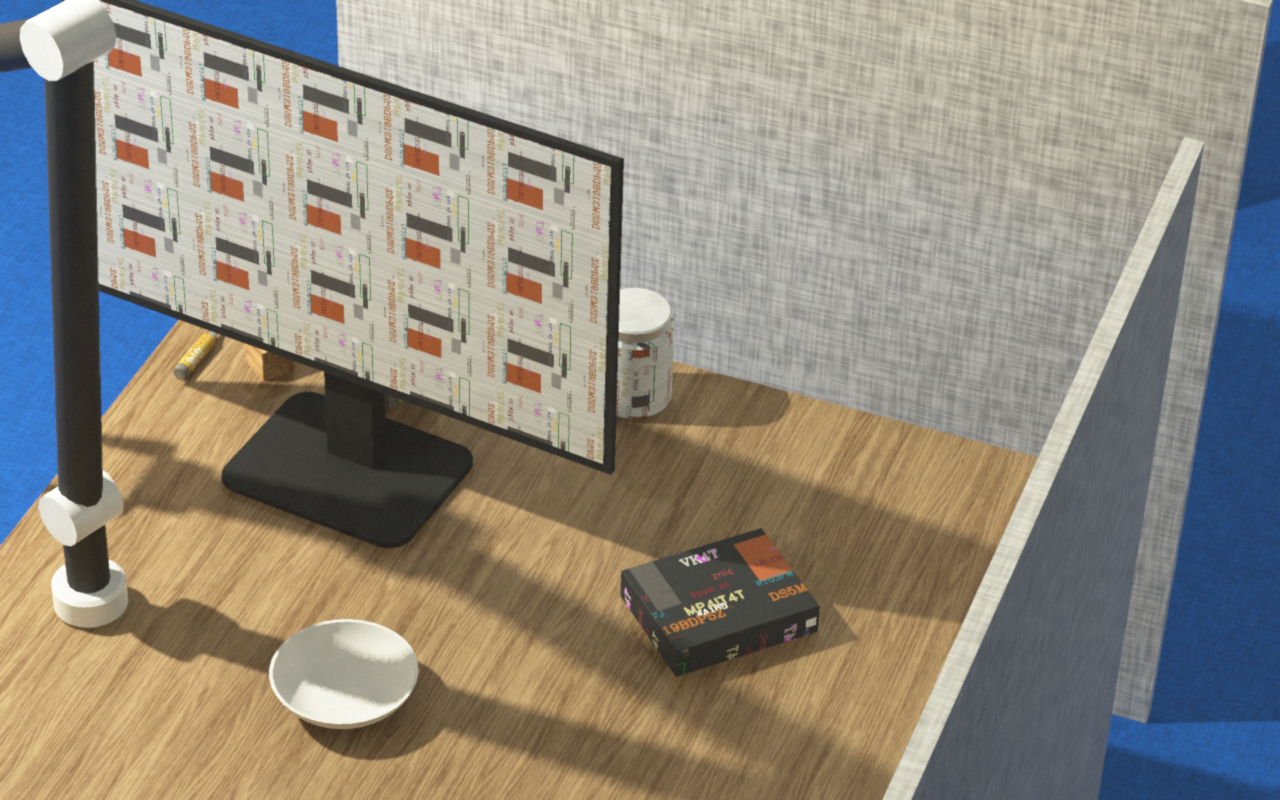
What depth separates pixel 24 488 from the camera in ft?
14.582

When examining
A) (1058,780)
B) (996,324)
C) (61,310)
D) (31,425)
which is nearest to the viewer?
(61,310)

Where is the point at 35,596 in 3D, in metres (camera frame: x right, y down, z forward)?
(-0.592, 0.193, 3.387)

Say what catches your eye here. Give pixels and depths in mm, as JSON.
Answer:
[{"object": "marker", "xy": [194, 355], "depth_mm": 3654}, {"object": "jar", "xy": [644, 353], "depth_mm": 3555}]

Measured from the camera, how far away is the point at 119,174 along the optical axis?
3437 mm

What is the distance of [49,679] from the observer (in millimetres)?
3300

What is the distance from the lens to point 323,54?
521.7cm

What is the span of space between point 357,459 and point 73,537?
1.198 feet

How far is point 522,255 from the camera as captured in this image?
3.240 m

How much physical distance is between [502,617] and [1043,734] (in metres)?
0.538

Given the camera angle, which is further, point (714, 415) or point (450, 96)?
point (450, 96)

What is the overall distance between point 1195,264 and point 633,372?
0.641m

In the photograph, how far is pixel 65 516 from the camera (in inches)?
128.51

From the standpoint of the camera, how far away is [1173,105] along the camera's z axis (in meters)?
3.625

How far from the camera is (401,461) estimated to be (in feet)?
11.618

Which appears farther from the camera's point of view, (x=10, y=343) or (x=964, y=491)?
(x=10, y=343)

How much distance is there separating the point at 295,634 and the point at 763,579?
459 millimetres

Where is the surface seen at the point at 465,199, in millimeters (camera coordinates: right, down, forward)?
(-163, -188, 3233)
